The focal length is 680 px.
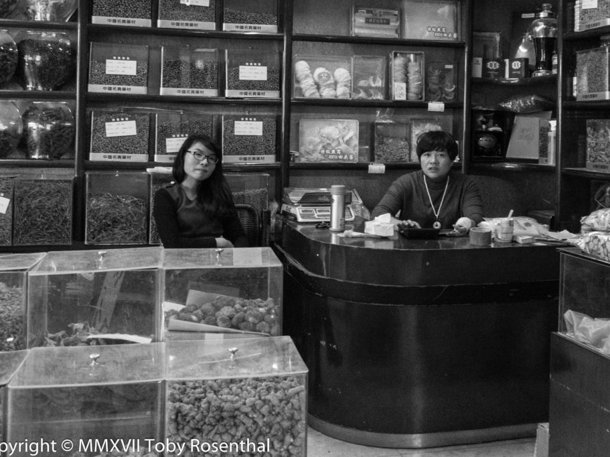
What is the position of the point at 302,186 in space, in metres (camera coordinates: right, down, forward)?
(-0.01, -0.28, 4.53)

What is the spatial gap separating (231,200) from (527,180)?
7.62 ft

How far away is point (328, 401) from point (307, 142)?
1898mm

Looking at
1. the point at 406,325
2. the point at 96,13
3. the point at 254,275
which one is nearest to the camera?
the point at 254,275

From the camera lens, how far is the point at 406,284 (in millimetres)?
2801

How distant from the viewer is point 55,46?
3.98m

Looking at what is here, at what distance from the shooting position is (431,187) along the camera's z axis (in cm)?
379

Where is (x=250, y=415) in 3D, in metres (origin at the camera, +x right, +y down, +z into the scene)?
(-0.12, 0.40, 1.48)

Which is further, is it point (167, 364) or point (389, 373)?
point (389, 373)

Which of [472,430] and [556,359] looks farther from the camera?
[472,430]

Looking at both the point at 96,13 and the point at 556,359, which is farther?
the point at 96,13

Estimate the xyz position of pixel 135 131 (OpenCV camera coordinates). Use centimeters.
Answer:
(-100, -57, 405)

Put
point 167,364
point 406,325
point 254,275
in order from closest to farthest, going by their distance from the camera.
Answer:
point 167,364 < point 254,275 < point 406,325

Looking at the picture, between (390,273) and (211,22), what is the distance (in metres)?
2.18

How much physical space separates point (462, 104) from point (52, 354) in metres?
3.53

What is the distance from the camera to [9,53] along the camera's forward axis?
154 inches

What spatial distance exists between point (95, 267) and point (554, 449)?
145 cm

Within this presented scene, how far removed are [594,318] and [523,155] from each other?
9.37 ft

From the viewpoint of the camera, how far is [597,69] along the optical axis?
385 cm

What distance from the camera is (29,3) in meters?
4.05

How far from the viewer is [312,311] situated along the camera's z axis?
3023mm

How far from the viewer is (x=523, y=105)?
454cm

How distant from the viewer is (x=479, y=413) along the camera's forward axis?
2.91 m
